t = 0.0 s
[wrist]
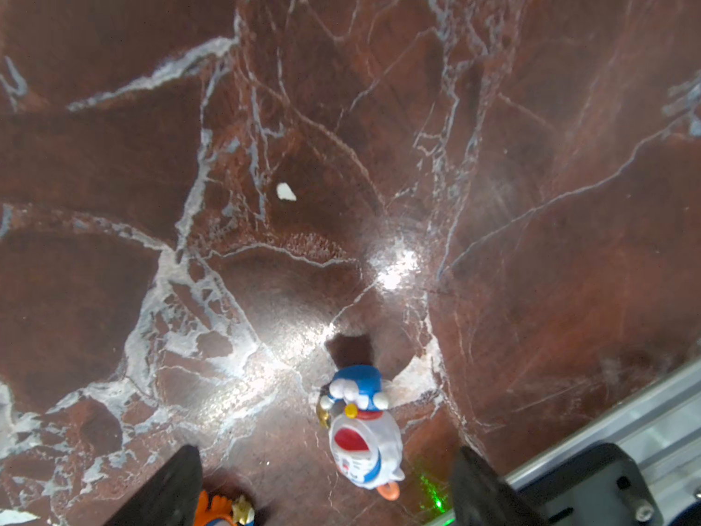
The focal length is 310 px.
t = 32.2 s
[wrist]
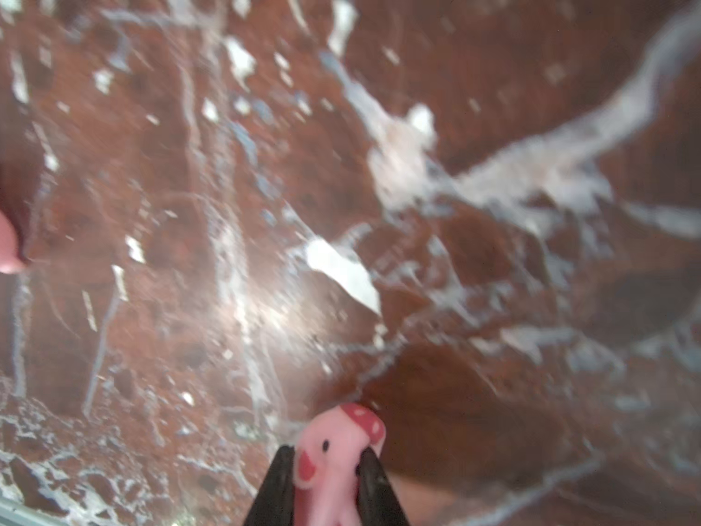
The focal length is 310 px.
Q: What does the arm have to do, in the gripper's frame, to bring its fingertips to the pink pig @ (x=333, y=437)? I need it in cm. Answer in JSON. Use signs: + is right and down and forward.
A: {"right_cm": 0.5, "down_cm": -1.1, "forward_cm": -0.1}
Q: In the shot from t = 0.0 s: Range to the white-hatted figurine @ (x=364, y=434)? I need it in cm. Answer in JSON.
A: {"result_cm": 12.1}
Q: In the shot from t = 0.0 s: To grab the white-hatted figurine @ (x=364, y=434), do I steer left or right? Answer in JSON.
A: {"result": "right"}
